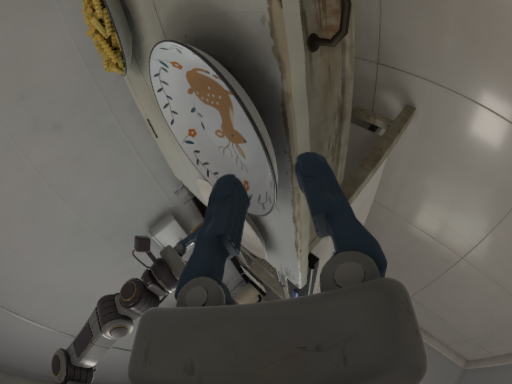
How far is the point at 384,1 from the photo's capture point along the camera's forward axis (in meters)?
0.530

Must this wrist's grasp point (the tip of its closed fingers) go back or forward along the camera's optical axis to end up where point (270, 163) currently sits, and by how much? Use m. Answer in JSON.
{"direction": "forward", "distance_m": 0.028}

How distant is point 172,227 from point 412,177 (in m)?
1.143

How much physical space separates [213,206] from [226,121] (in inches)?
5.21

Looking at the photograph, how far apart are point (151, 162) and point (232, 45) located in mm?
713

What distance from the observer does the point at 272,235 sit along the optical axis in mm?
366

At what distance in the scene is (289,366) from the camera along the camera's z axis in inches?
1.36

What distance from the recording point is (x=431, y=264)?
3.720 ft

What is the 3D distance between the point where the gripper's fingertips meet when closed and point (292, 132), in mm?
64

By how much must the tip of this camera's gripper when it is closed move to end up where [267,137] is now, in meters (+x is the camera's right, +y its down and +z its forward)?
(0.000, -0.031, 0.030)

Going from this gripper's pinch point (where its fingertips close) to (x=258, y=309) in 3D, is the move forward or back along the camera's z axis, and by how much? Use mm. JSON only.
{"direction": "back", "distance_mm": 76}

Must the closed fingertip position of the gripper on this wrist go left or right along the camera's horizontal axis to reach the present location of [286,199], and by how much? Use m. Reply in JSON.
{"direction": "right", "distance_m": 0.025}

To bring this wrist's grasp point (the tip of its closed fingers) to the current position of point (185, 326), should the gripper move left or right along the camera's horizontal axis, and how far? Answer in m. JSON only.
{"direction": "left", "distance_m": 0.025}

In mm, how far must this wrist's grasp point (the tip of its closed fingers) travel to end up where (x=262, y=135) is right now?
36

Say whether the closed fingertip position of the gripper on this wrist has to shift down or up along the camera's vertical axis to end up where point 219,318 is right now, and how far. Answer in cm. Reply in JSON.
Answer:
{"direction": "down", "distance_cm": 3.5}

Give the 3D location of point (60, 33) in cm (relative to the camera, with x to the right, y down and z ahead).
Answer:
(-50.9, -41.3, 34.0)

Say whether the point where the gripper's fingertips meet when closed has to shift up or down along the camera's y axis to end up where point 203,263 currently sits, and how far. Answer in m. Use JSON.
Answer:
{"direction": "down", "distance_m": 0.033}

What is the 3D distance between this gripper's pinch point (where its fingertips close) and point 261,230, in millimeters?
282

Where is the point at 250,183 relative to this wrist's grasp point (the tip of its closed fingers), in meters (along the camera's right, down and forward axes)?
(-0.014, -0.004, 0.133)

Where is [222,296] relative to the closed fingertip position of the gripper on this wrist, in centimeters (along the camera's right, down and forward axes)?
(-1.9, 4.0, -5.2)
